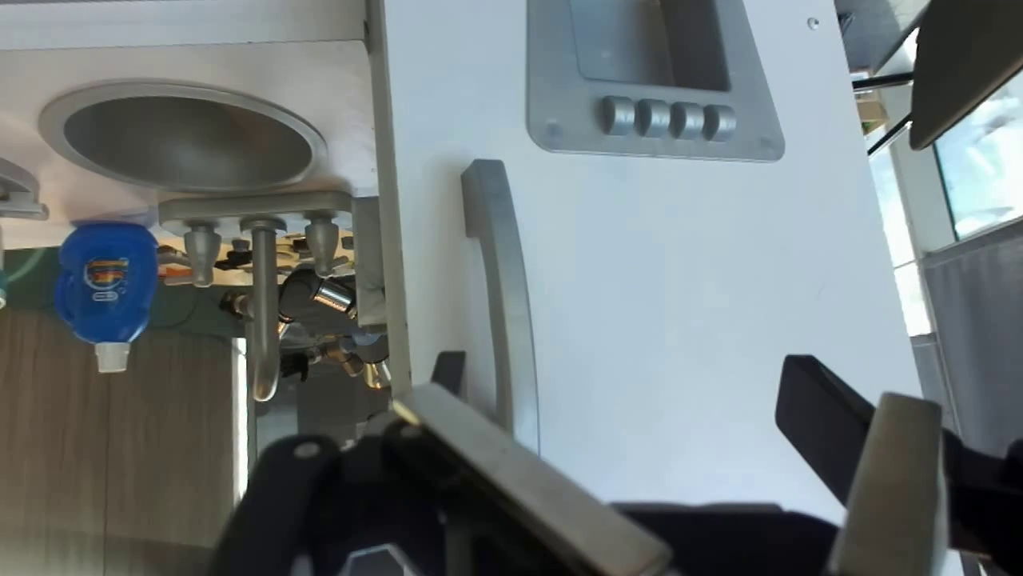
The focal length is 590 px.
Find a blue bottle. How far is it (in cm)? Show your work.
Pixel: (108, 312)
Edges: (96, 356), (114, 221)
Apparent span = √((114 - 96)² + (356 - 221)²) = 136 px
Real span ≈ 11.4 cm
Distance from the camera = focal length · real span / apparent span = 590 · 11.4 / 136 = 49.5 cm
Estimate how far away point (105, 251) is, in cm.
49.1
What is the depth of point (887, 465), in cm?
9.7
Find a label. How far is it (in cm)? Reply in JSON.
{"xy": [106, 274], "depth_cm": 49.0}
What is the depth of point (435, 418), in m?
0.108
